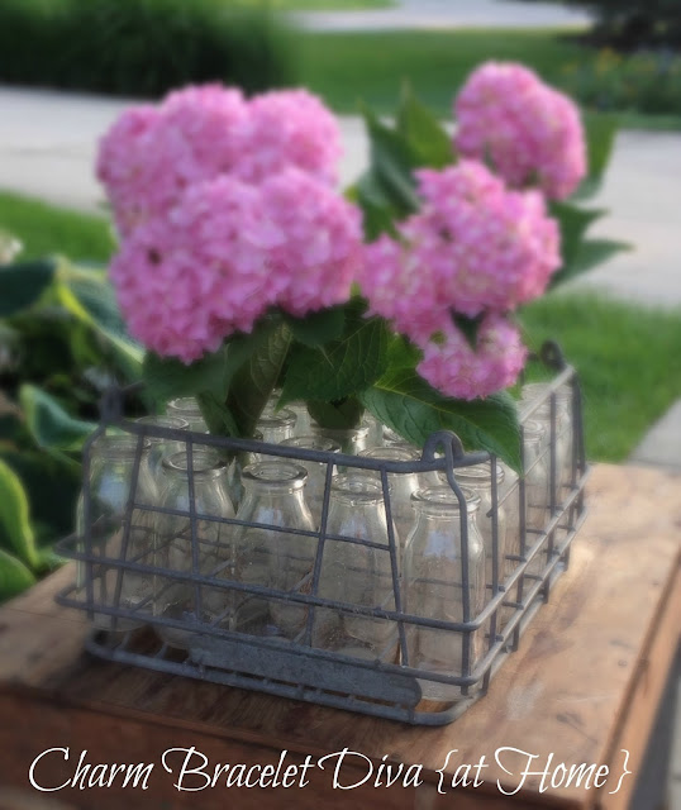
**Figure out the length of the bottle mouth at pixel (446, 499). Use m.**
0.047 metres

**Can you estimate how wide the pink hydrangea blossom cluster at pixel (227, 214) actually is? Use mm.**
183 millimetres

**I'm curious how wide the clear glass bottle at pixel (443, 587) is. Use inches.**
2.2 inches

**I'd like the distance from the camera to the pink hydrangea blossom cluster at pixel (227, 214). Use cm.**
116.8 centimetres

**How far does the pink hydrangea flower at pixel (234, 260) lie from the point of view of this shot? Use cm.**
117.4 centimetres

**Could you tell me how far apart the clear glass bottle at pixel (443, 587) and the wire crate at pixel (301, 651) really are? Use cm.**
10.9 centimetres

